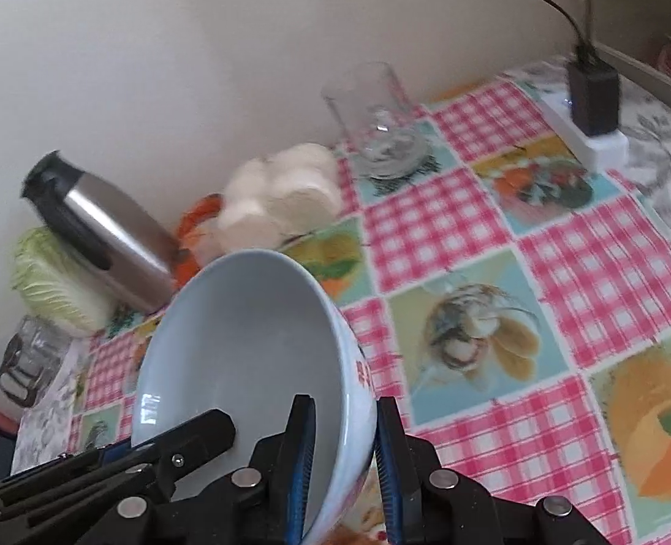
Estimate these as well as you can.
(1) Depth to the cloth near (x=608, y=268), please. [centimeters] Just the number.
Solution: 23.3
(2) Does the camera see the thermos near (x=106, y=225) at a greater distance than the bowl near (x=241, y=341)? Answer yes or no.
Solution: Yes
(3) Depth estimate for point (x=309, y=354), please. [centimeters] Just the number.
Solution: 13.2
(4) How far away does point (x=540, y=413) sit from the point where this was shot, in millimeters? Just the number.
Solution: 203
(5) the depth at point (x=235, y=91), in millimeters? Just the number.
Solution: 498
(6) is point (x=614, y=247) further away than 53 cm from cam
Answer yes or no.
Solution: No
